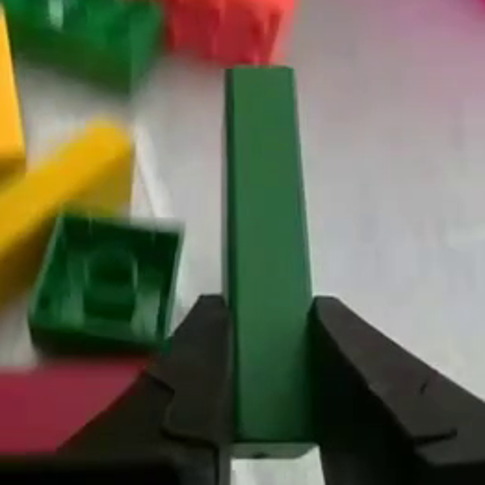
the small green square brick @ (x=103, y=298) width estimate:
3.2 cm
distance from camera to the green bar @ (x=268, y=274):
10.3 cm
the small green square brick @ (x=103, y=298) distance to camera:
14.2 cm
